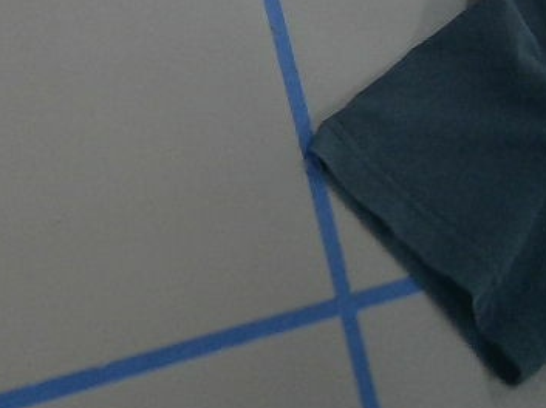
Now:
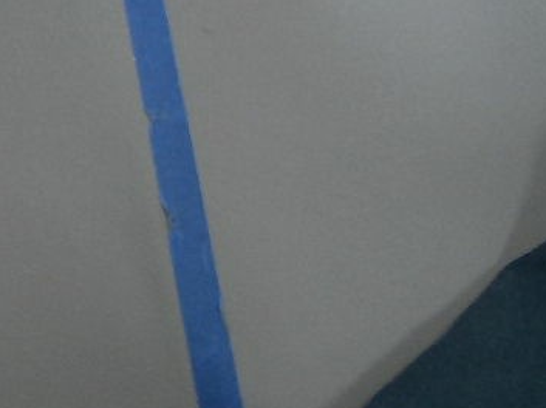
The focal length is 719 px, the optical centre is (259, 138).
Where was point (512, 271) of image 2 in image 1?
[410, 50]
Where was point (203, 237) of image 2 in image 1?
[283, 35]
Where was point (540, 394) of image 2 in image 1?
[421, 97]
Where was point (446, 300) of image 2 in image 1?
[382, 62]
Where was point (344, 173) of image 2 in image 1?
[339, 11]
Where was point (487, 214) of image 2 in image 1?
[400, 28]
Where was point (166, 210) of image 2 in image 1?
[268, 25]
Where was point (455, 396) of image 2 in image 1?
[386, 96]
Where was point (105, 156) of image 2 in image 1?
[243, 3]
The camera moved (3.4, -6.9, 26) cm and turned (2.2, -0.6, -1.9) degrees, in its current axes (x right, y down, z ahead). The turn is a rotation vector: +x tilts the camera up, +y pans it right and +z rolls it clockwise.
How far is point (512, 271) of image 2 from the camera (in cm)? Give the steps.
Same point in image 1: (410, 50)
Lens distortion: small
Without the rotation = (410, 50) rotated by (-2.2, 0.6, 1.9) degrees = (420, 83)
Disparity in y = 83 - 271 = -188 px
Pixels from centre = 83 - 138 = -55 px
Depth = (focal length * move down - pixels from centre * move ahead) / disparity = (719 * (-6.9) - (-55) * 26) / (-188) = (-4961.1 - (-1430)) / (-188) = -3531.1 / (-188) = 18.8 cm
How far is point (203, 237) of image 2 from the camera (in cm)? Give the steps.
Same point in image 1: (283, 35)
Lens distortion: small
Without the rotation = (283, 35) rotated by (-2.2, 0.6, 1.9) degrees = (293, 64)
Disparity in y = 64 - 237 = -173 px
Pixels from centre = 64 - 138 = -74 px
Depth = (focal length * move down - pixels from centre * move ahead) / disparity = (719 * (-6.9) - (-74) * 26) / (-173) = (-4961.1 - (-1924)) / (-173) = -3037.1 / (-173) = 17.6 cm
